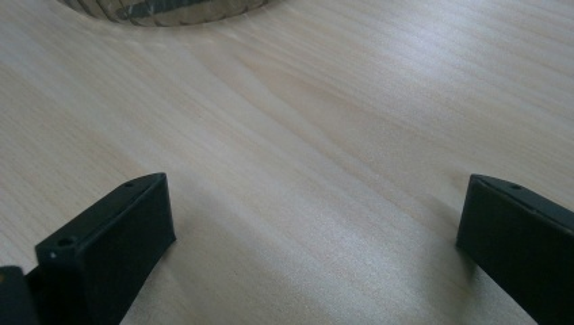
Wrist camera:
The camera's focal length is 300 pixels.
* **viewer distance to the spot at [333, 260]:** 9.4 cm
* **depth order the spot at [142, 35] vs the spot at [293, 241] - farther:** The spot at [142, 35]
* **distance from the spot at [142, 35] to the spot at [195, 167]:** 7.8 cm
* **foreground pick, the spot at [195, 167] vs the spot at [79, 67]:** The spot at [195, 167]
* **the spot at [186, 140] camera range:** 11.5 cm
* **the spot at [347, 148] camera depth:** 11.3 cm
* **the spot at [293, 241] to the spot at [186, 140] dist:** 5.7 cm
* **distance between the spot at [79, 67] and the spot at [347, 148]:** 12.5 cm
